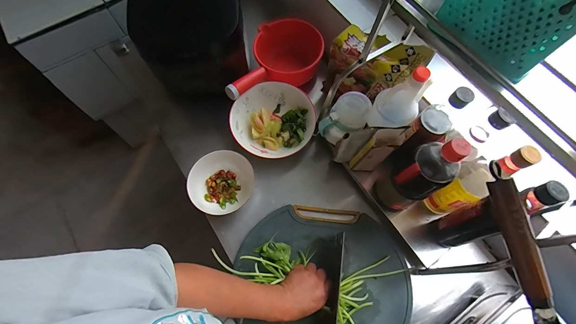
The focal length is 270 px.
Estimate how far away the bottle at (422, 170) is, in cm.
50.6
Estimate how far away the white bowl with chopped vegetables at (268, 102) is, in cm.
65.4
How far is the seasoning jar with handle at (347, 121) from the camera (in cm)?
59.1
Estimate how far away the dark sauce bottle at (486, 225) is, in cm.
46.9
